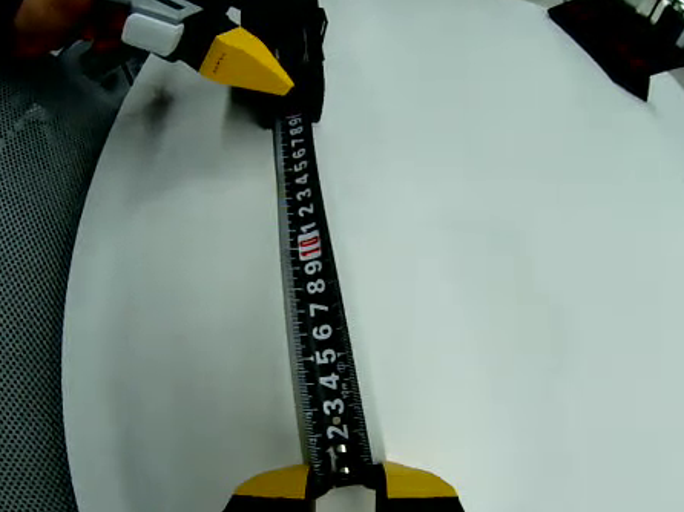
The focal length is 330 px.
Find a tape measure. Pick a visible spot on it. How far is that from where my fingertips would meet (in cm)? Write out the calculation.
Where the fingertips would meet: at (353, 451), depth ≈ 12.5 cm
Tape measure: at (327, 384), depth ≈ 11.5 cm
Ahead = object depth − fingertip depth = 11.5 − 12.5 = -1.0 cm
Right of the fingertips ≈ -1.0 cm
Down from the fingertips ≈ -3.2 cm
Straight-line distance = √(ahead² + right² + down²) = √((-1.0)² + (-1.0)² + (-3.2)²) = 3.5 cm
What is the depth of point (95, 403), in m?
0.128
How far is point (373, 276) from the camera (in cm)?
14.7
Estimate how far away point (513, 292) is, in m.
0.145
